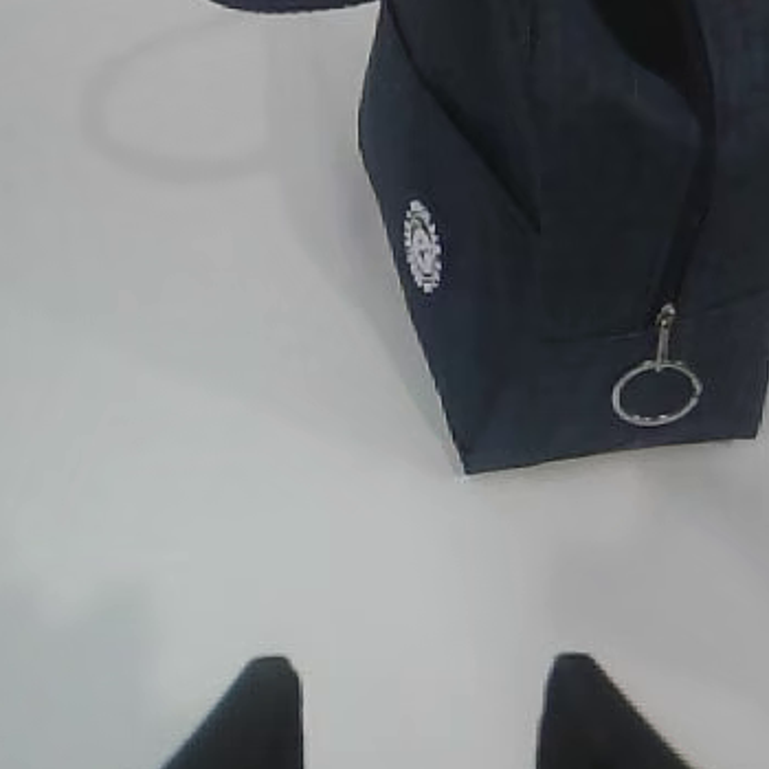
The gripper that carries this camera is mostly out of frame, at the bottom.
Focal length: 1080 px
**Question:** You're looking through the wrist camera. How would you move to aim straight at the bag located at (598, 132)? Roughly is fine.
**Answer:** Move 2 inches to the right and 2 inches up to align with the bag located at (598, 132).

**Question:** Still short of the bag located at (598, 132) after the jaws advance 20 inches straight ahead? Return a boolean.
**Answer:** False

